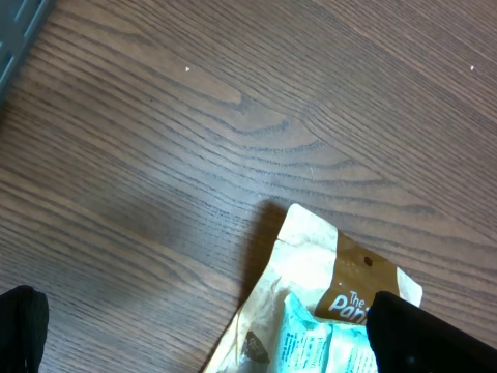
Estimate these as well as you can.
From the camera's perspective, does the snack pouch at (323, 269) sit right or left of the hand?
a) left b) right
b)

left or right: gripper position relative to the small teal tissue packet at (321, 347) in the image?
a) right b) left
b)

